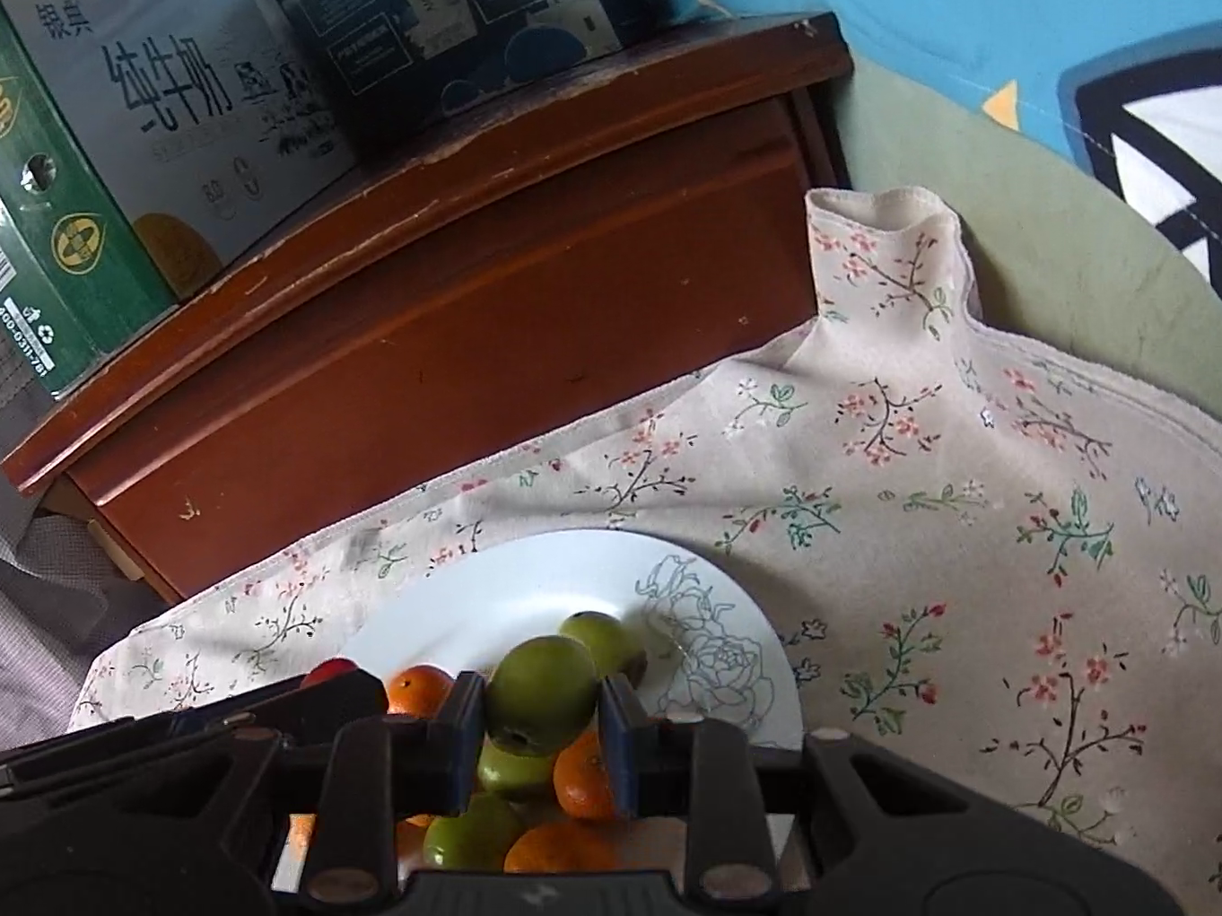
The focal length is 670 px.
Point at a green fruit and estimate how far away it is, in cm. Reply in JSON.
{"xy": [545, 683], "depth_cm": 13.5}
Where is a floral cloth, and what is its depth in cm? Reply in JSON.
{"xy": [1003, 553], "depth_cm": 19.2}
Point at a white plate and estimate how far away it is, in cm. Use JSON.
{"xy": [714, 655], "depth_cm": 21.2}
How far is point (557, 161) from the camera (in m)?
0.236
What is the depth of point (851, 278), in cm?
23.9
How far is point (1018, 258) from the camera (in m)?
0.165
